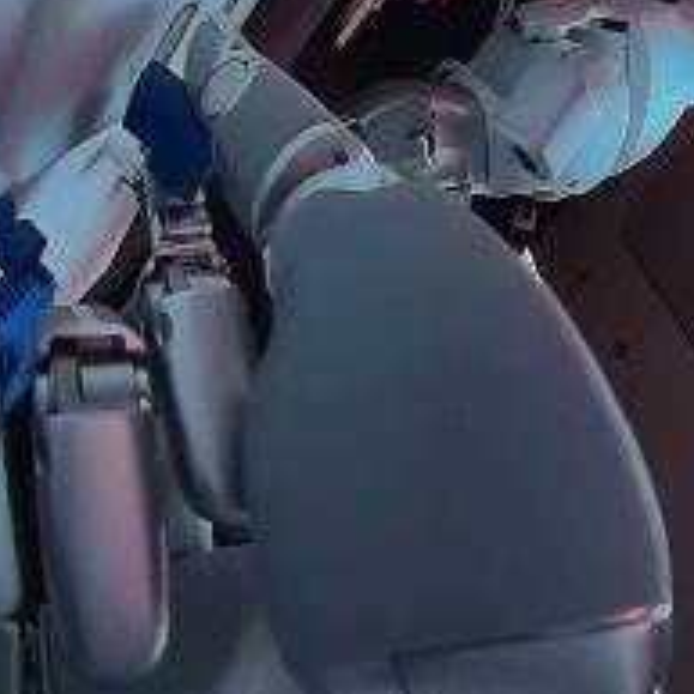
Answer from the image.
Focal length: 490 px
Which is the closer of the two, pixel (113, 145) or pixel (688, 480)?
I'd say pixel (113, 145).
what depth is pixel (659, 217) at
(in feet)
7.2 feet or so.
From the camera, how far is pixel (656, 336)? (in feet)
Somewhere near 6.5 feet.
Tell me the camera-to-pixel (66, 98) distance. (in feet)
About 0.3 feet.
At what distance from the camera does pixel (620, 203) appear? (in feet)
Somewhere near 8.3 feet.
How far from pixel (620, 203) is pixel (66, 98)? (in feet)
I get 9.8 feet.
